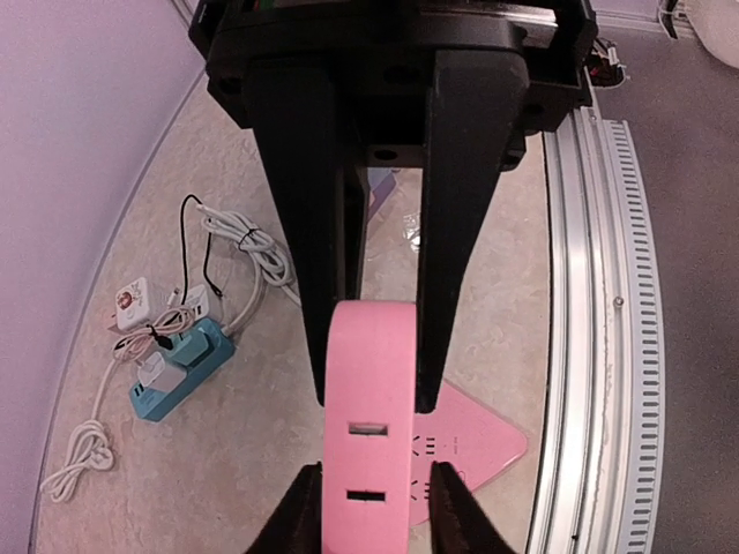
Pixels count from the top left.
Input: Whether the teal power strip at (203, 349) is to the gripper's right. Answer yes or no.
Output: No
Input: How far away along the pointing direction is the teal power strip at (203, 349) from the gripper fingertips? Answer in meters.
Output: Roughly 0.291 m.
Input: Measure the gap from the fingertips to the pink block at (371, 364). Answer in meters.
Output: 0.041 m.
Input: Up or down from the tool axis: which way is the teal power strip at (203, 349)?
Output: Down.
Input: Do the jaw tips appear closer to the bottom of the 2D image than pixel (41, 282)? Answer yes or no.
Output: Yes.
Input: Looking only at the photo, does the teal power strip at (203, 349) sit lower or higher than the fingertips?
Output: Higher.
